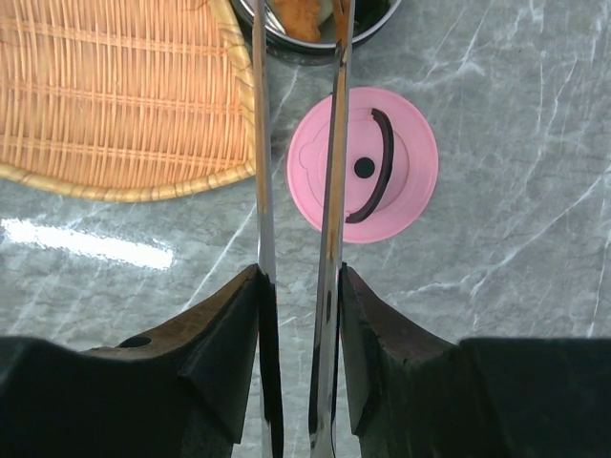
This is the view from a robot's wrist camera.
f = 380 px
**Question:** Camera distance of the tray seen at (115, 86), in cm?
**Answer:** 27.0 centimetres

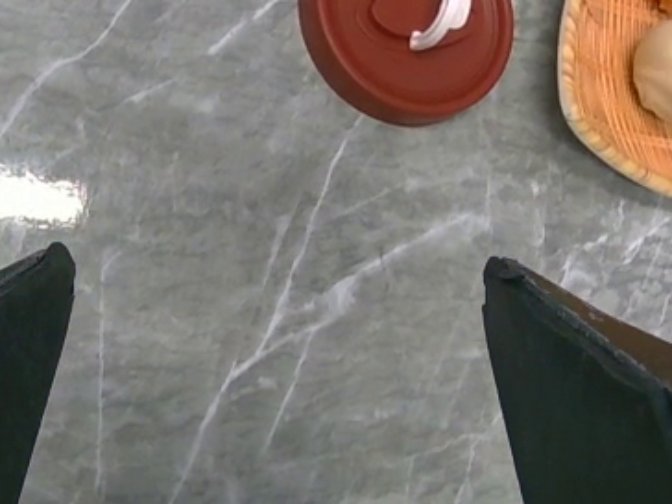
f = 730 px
**Question:** Camera distance of the red lid seen at (408, 12), in cm?
**Answer:** 35.3 centimetres

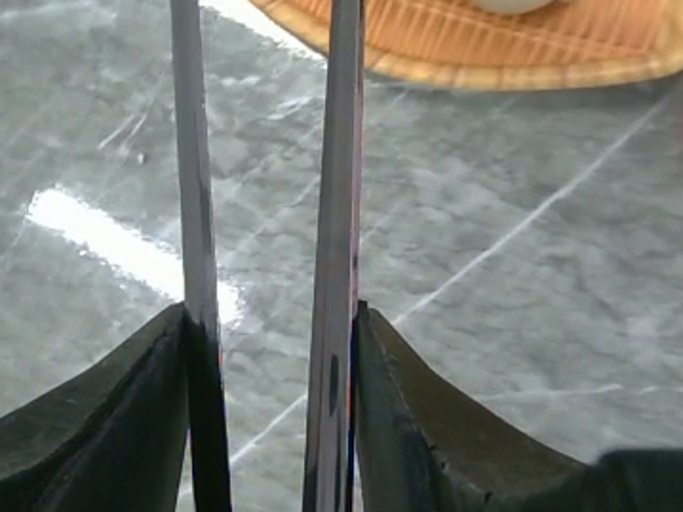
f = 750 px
**Question:** Camera distance of the surface at (457, 415), in cm?
**Answer:** 9.2 centimetres

